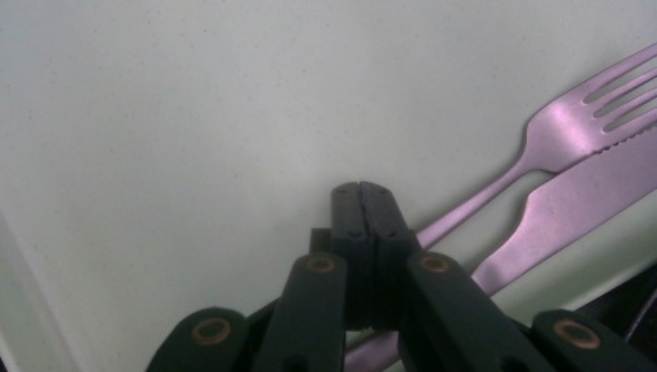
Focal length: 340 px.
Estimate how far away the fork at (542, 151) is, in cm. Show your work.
Physical size ≈ 1.9 cm
Edges: (527, 124), (554, 172)
Apparent size = √((554 - 527)² + (172 - 124)²) = 55 px
Distance = focal length × physical size / apparent size = 340 × 1.9 / 55 = 11.7 cm
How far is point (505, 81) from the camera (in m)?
0.116
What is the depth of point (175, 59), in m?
0.114
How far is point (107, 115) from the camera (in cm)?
11.3
